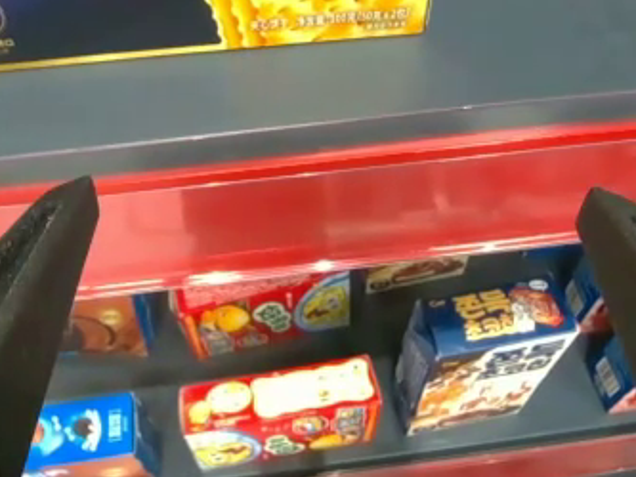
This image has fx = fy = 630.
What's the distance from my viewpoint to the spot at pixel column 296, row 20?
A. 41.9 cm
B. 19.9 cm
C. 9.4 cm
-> B. 19.9 cm
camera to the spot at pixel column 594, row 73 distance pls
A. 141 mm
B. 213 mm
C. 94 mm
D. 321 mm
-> B. 213 mm
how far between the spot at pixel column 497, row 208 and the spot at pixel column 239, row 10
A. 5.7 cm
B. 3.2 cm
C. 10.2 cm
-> C. 10.2 cm
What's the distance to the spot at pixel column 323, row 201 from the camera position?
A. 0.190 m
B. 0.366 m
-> A. 0.190 m
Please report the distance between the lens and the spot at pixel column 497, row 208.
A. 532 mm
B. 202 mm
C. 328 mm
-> B. 202 mm
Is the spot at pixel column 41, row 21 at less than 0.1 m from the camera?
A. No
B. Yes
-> A. No
